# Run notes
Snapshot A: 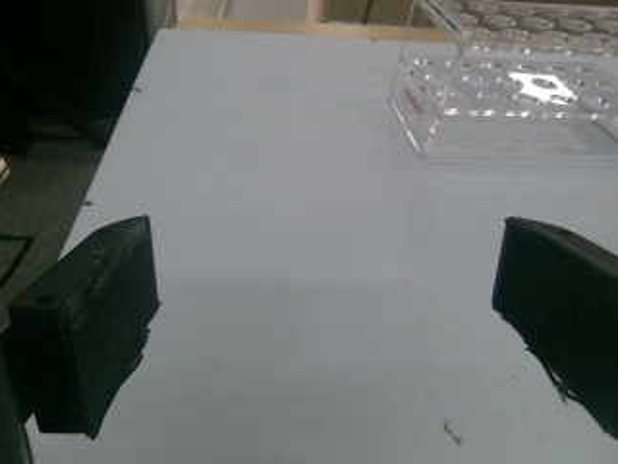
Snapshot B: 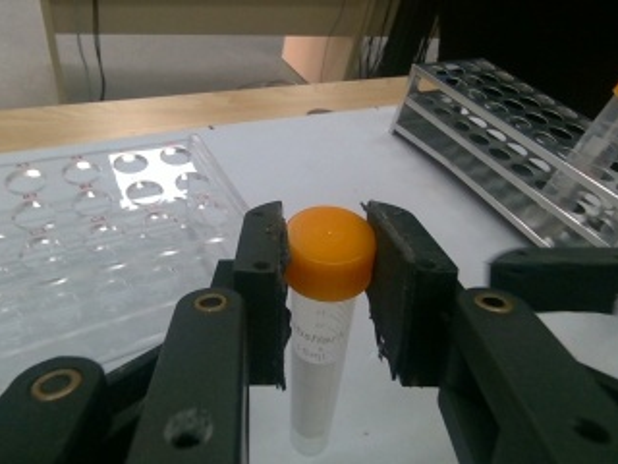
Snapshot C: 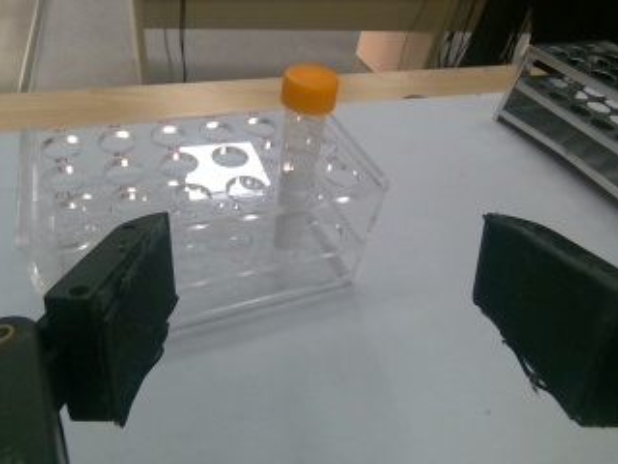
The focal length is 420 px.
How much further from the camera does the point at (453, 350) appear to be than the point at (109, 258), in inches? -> 6.1 in
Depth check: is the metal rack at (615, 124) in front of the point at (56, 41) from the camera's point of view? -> yes
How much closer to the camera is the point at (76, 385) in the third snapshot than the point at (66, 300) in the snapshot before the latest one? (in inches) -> 4.5 in
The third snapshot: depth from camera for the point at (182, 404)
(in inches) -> 7.1 in
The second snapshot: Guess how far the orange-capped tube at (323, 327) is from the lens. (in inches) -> 3.8 in
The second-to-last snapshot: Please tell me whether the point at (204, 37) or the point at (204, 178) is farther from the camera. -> the point at (204, 37)
